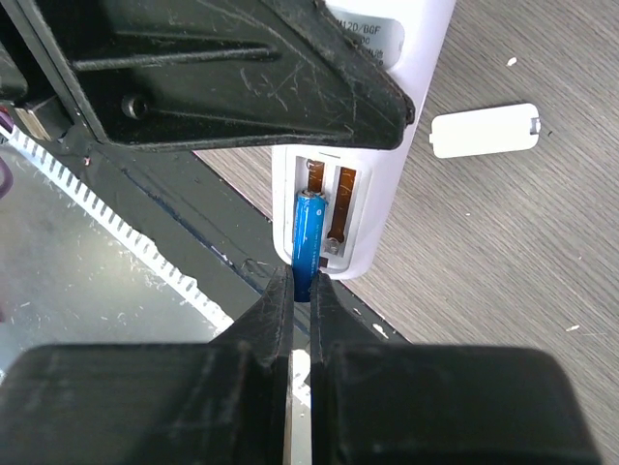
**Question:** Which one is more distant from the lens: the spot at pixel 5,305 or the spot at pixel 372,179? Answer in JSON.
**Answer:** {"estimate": "spot at pixel 5,305"}

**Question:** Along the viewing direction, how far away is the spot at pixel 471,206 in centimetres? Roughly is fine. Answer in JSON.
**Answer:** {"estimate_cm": 26}

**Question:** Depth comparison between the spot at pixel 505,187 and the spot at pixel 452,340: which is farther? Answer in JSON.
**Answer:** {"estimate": "spot at pixel 452,340"}

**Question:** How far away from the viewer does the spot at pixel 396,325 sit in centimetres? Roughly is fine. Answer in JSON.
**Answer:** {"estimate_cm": 31}

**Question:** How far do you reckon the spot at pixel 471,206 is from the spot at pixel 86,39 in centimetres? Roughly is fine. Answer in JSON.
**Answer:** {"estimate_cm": 24}

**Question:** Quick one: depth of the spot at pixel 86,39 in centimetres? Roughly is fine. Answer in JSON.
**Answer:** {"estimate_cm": 9}

